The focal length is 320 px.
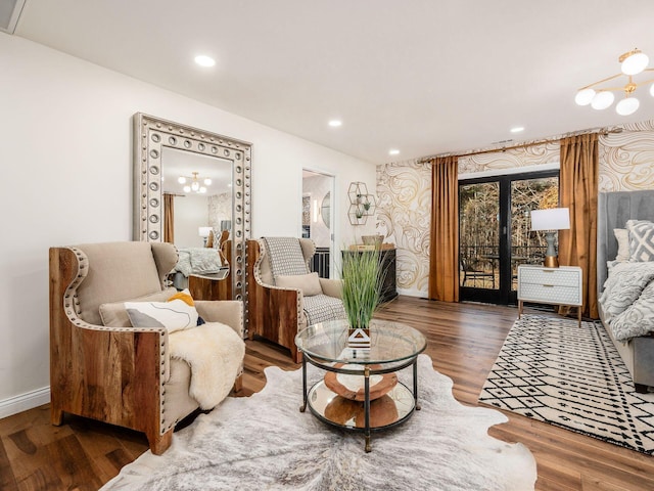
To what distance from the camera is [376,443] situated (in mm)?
1596

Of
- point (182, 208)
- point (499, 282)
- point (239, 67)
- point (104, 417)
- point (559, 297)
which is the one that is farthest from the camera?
point (499, 282)

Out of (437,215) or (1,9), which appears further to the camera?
(437,215)

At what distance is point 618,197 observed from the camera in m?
3.63

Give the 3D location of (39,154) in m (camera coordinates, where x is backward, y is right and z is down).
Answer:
(-2.11, -1.89, -0.60)

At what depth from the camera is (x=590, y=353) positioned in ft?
9.20

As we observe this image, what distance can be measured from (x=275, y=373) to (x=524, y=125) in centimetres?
387

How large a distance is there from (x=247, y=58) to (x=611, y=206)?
4.16 metres

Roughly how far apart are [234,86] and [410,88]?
153cm

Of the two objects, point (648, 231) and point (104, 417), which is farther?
point (648, 231)

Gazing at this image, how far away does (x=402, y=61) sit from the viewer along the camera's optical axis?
2375 mm

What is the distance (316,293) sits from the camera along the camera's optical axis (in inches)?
130

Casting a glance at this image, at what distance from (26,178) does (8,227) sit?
329 mm

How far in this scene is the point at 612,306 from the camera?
8.05 feet

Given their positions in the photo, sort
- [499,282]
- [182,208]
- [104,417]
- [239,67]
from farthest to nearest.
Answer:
[499,282], [182,208], [239,67], [104,417]

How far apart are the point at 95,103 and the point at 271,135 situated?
1806mm

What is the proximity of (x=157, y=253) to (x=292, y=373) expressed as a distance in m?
1.34

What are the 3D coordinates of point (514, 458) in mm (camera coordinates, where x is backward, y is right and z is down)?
(-1486, 870, 989)

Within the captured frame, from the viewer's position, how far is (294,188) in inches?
161

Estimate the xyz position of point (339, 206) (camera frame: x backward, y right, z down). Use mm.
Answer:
(-4980, 199, -612)

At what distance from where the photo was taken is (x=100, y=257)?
1.94 meters

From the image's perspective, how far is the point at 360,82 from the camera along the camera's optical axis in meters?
2.69

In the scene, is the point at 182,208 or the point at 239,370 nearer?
the point at 239,370
